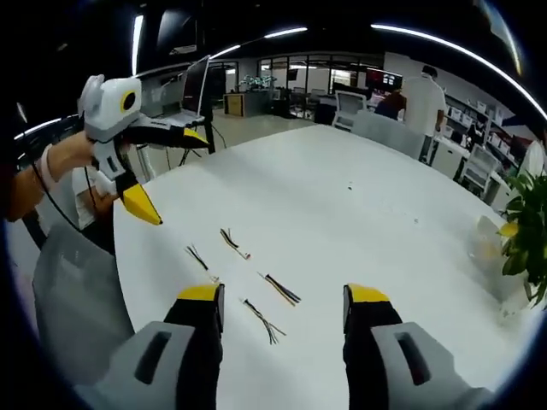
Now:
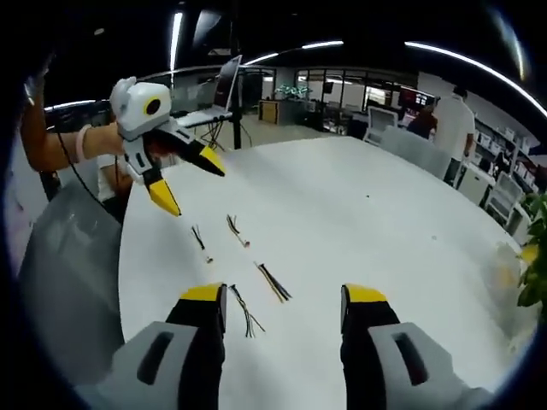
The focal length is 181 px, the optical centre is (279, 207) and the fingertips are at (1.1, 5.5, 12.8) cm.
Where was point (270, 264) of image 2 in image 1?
[275, 273]
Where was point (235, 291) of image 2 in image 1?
[249, 305]
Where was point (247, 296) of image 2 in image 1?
[261, 307]
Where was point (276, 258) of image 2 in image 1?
[277, 264]
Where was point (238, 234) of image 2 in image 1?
[237, 248]
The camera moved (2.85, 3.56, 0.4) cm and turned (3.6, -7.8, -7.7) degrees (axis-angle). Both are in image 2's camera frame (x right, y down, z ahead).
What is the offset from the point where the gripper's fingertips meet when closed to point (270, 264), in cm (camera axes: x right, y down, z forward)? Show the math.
In image 1: (275, 273)
Lens distortion: small
Without the rotation = (275, 273) rotated by (-3.6, 7.8, 7.7) degrees = (290, 287)
Shift in y = 287 - 264 = 23 px
Pixels from centre = 287 - 207 = 80 px
Depth = (focal length · move down - pixels from centre · move ahead) / shift = (181 · 3.56 - 80 · 0.4) / 23 = (644.36 - 32) / 23 = 612.36 / 23 = 26.6 cm
Right of the camera ≈ -1.5 cm
Down from the camera ≈ 8.7 cm
From the fingertips = (right, down, depth) - fingertips = (-1.5, 8.7, 26.6) - (1.1, 5.5, 12.8) = (-2.6, 3.2, 13.8) cm
Is that point where the fingertips would close? no
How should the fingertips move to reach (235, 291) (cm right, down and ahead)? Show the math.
In image 1: (249, 305)
Lens distortion: too large to triangulate
Depth ≈ 22.8 cm
Right of the camera ≈ -6.2 cm
Down from the camera ≈ 11.8 cm
From the fingertips = (right, down, depth) - fingertips = (-6.2, 11.8, 22.8) - (1.1, 5.5, 12.8) = (-7.3, 6.3, 10.0) cm
Is that point where the fingertips would close? no
